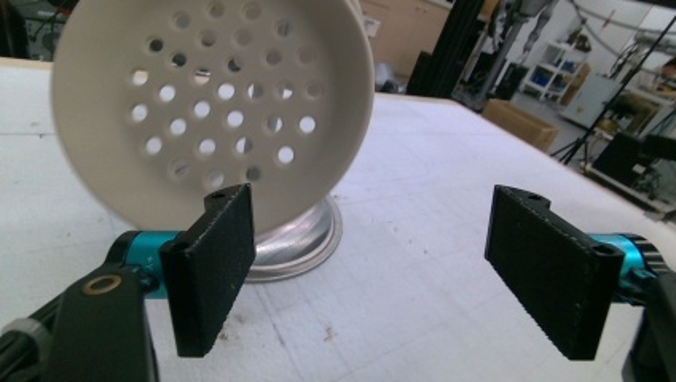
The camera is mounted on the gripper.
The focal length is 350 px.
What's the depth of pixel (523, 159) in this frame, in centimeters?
56.8 cm

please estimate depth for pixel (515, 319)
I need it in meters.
0.248 m

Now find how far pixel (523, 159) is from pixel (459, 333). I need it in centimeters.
43.8 cm

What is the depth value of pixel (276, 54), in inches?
7.3 in

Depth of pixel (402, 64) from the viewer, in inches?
132.1 in

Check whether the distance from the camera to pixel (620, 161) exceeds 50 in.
yes

